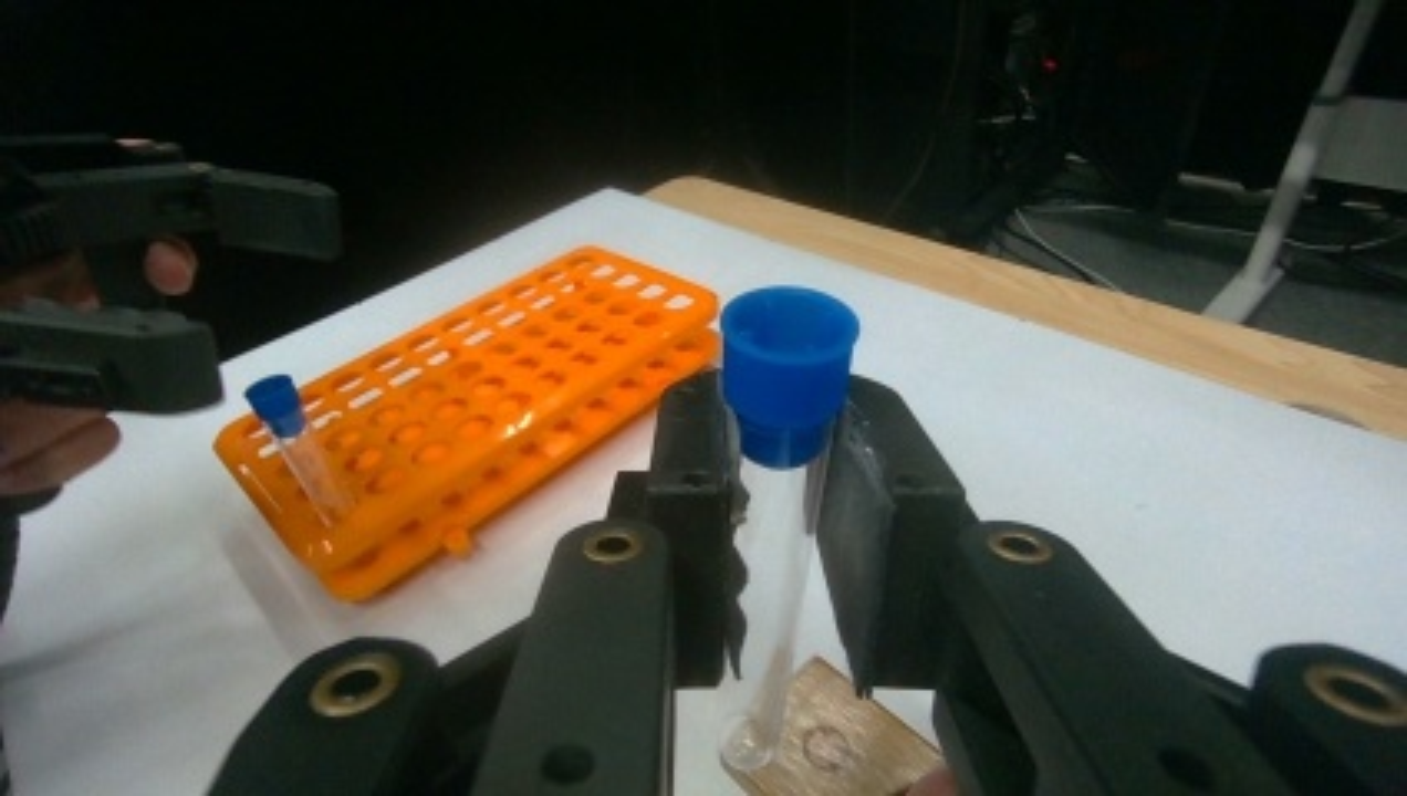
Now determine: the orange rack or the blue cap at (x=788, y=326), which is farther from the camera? orange rack
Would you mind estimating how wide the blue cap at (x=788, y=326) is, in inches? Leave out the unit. 0.5
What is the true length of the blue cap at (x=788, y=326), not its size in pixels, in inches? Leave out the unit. 0.8
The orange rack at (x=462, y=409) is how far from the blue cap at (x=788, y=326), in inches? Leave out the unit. 11.9
